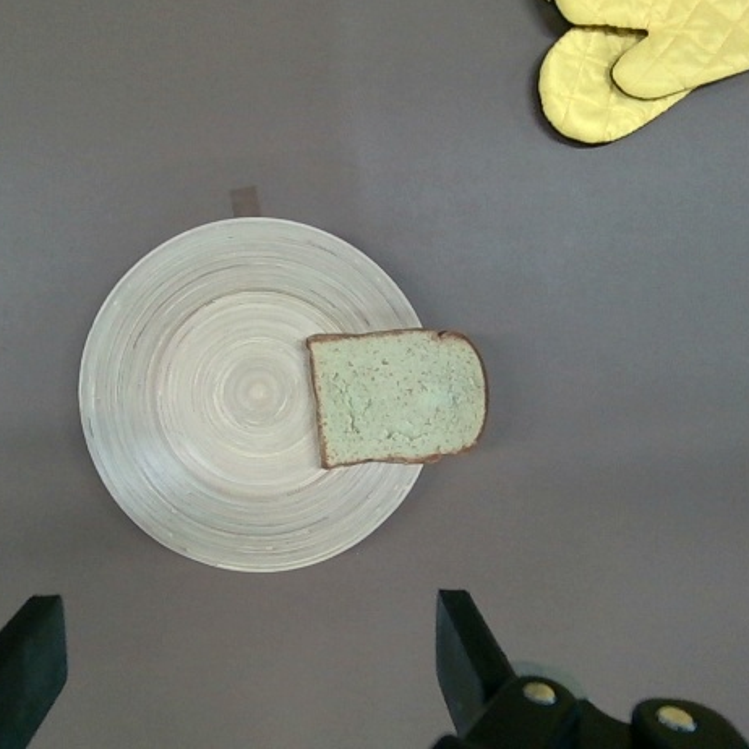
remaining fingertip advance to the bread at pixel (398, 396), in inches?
Estimated 13.9 in.

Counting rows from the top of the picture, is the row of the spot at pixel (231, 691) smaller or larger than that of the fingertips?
The row number is larger for the spot at pixel (231, 691).

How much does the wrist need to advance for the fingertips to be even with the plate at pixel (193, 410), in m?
Close to 0.396 m.

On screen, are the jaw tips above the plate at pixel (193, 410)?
No.

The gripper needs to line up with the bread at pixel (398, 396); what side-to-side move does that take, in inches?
I'd say 3.7 in to the right.

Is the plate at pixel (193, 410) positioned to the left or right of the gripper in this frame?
Left, I think.

